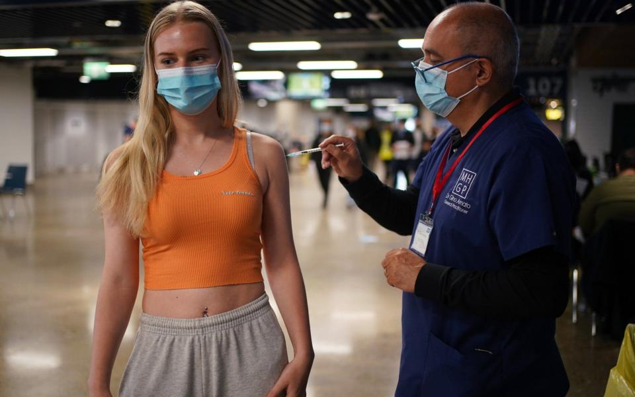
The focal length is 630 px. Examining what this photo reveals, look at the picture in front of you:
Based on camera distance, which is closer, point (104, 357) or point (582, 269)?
point (104, 357)

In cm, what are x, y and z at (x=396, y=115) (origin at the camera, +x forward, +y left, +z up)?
(3709, -469, 493)

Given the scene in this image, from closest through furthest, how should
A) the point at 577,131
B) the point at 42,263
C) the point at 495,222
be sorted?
the point at 495,222, the point at 42,263, the point at 577,131

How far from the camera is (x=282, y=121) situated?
1169 inches

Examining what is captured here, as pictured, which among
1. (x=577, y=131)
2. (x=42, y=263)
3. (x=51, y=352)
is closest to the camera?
(x=51, y=352)

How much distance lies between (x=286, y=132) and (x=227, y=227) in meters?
28.1

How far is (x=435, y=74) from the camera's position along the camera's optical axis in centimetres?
170

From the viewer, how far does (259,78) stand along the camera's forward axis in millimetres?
18062

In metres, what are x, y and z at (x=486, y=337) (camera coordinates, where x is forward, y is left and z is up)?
(1.52, -0.41, -0.34)

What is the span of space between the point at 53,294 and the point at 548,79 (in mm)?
11974

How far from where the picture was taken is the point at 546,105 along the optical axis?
19828mm

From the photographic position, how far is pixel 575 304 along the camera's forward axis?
5.19m

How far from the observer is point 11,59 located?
15.7m

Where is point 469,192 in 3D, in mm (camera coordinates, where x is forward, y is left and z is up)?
(1489, -362, 13)

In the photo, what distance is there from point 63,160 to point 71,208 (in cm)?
1154

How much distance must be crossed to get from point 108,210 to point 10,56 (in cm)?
1504

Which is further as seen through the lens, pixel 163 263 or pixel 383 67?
pixel 383 67

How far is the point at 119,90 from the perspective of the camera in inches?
786

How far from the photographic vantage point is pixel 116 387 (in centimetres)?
374

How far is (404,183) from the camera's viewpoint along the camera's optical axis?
15.2m

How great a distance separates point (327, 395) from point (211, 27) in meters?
2.64

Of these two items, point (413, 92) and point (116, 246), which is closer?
point (116, 246)

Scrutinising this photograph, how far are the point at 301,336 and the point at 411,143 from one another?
13.1 metres
